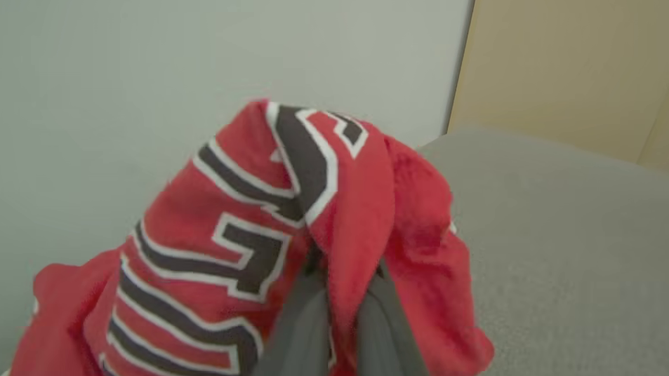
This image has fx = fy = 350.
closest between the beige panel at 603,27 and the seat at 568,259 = the seat
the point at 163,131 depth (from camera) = 0.47 m
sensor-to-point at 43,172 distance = 0.39 m
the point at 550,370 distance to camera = 0.18 m
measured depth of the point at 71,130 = 0.39 m
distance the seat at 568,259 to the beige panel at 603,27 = 0.75 m
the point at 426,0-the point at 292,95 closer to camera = the point at 292,95
